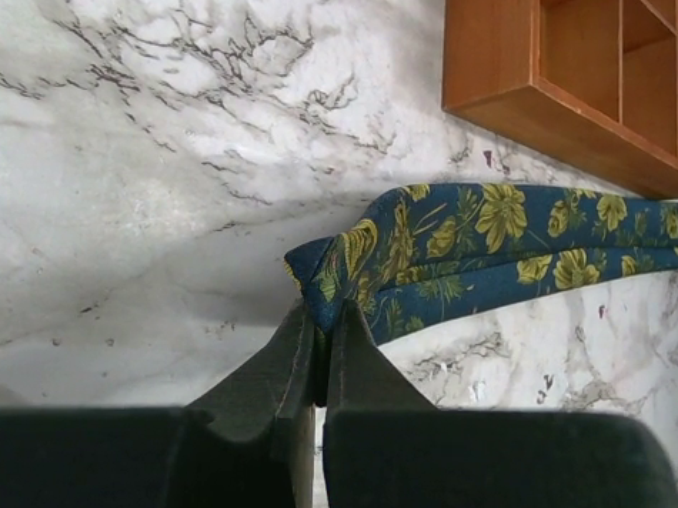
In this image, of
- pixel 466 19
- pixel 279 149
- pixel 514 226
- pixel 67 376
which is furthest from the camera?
pixel 514 226

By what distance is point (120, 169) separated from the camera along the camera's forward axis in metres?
0.17

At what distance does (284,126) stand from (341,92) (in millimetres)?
34

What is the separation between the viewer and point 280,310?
20.7cm

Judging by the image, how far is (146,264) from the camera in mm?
176

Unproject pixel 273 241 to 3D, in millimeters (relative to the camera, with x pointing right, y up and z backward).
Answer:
(-24, 5, -206)

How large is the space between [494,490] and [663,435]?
19.05 inches

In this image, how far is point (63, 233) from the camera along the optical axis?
161mm

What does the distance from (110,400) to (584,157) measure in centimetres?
28.6

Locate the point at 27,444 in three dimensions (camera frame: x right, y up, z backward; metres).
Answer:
(-0.018, -0.011, -0.034)

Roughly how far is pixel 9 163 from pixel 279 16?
11.0 cm

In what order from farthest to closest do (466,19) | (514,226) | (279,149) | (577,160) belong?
1. (577,160)
2. (514,226)
3. (466,19)
4. (279,149)

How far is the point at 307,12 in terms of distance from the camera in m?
0.22

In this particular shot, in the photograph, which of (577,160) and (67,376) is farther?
(577,160)

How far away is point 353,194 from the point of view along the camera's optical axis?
0.23m

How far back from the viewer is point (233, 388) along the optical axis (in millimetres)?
88

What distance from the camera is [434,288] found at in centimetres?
25.1

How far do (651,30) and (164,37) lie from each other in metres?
0.31

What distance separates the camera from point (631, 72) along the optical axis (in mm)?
367

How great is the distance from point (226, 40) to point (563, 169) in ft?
0.77

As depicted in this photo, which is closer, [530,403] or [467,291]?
[467,291]

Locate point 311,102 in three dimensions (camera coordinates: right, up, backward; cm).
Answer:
(-1.1, 6.0, -21.9)

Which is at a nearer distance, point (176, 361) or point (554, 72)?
point (176, 361)
